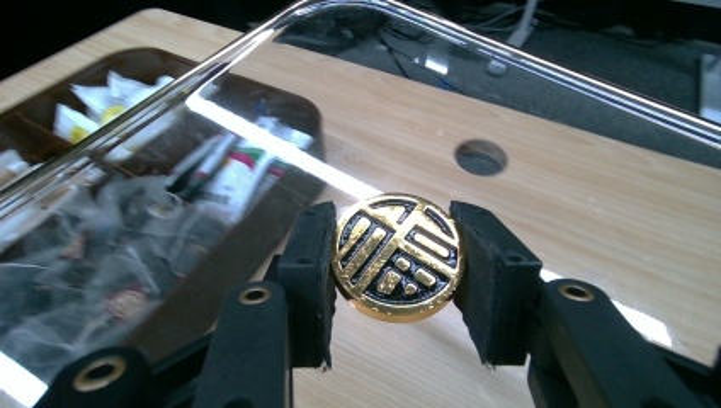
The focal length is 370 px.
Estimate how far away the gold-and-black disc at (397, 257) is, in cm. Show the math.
Real size ≈ 3.2 cm
Opposite edges: (397, 194), (397, 320)
Size in the image = 320 − 194 = 126 px
Distance from the camera = focal length × real size ÷ size in the image = 370 × 3.2 ÷ 126 = 9.4 cm
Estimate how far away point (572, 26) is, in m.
1.828
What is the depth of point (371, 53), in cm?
169.0
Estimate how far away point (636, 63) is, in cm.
160.9
